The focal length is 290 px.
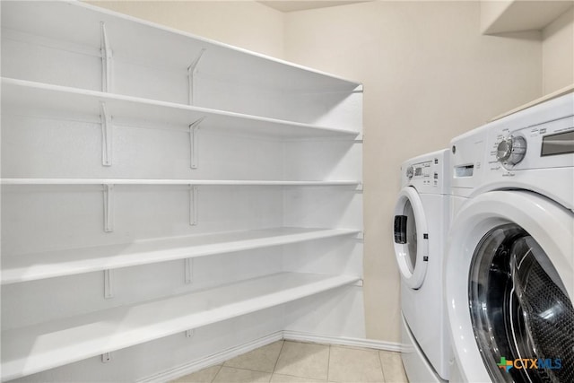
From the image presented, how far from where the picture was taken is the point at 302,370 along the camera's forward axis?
1725 millimetres

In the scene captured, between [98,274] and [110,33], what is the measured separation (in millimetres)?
1131

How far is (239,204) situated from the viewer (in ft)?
6.33

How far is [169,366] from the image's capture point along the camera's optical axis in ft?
5.41

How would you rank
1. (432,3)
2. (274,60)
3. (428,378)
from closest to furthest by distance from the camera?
(428,378) → (274,60) → (432,3)

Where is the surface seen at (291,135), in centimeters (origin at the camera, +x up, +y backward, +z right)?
(39, -203, 4)

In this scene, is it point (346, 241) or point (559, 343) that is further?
point (346, 241)

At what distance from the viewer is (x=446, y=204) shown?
1094 millimetres

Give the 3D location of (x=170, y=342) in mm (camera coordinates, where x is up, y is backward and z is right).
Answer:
(-874, -1657, -674)

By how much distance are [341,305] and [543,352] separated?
1438mm

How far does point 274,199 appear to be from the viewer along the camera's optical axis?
2.09 m

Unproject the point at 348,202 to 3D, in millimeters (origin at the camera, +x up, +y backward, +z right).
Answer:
(-77, -2039, 439)

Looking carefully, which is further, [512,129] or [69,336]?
[69,336]

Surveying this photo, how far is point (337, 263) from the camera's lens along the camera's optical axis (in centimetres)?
206

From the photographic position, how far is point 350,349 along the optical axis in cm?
197

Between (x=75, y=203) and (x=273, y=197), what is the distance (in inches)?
45.8

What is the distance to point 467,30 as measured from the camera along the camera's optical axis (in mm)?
1858

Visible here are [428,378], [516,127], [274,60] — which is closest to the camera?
[516,127]

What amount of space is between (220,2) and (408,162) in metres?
1.53

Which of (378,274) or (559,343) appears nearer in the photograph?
(559,343)

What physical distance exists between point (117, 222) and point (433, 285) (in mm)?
1521

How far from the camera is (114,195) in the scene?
57.6 inches

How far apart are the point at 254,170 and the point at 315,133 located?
0.49m
